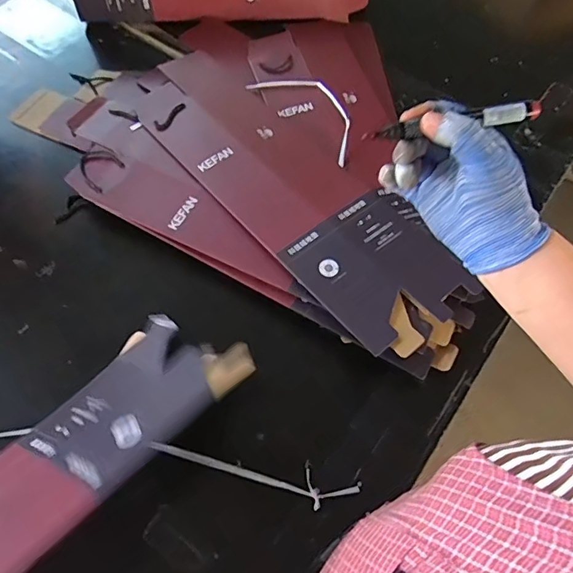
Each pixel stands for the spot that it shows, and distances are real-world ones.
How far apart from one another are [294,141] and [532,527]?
26.20 inches

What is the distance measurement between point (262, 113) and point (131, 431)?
21.96 inches

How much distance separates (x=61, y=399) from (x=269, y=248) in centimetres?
34.5

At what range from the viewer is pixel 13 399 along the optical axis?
62.9 cm

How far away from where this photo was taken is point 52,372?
643 mm

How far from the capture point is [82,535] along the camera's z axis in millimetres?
539

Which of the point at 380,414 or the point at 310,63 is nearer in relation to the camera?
the point at 380,414

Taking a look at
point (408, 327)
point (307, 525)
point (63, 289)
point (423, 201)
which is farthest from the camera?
point (63, 289)

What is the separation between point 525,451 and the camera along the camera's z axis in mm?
308

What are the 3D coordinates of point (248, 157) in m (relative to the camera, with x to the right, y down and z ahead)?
(-0.062, -0.209, 0.768)

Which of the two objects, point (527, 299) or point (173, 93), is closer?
point (527, 299)

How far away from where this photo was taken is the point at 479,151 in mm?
343

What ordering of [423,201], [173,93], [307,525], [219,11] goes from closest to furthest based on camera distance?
[423,201]
[307,525]
[173,93]
[219,11]

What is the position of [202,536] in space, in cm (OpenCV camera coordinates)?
(-9.8, 29.1, 55.5)

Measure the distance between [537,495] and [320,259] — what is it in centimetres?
44.8

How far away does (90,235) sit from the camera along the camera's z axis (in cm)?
75.0

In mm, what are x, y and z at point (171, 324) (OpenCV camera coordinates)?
(-158, 52, 651)

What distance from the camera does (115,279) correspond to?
2.322 feet

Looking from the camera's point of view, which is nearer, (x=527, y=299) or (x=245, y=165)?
(x=527, y=299)

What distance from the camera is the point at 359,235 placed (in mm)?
697

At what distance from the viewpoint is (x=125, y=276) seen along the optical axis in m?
0.707

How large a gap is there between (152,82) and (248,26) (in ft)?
0.748

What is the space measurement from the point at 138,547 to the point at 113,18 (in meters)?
0.916
